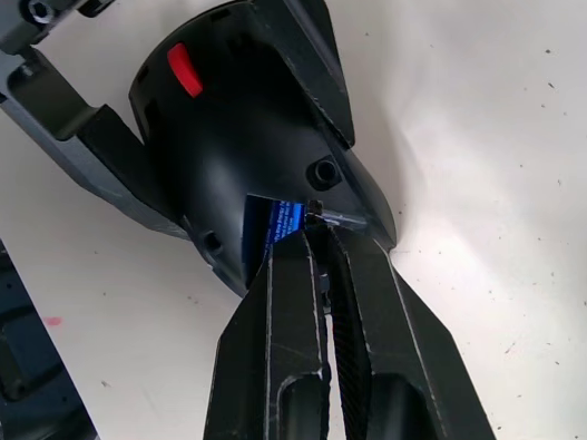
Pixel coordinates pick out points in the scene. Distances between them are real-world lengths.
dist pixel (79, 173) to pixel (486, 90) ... 12 centimetres
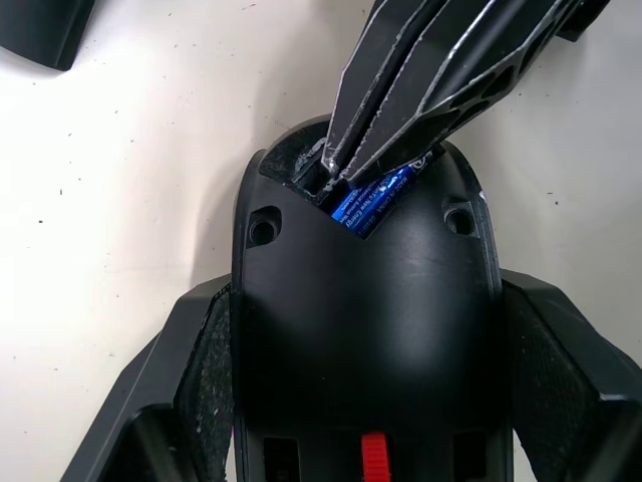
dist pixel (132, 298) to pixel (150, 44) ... 8 centimetres
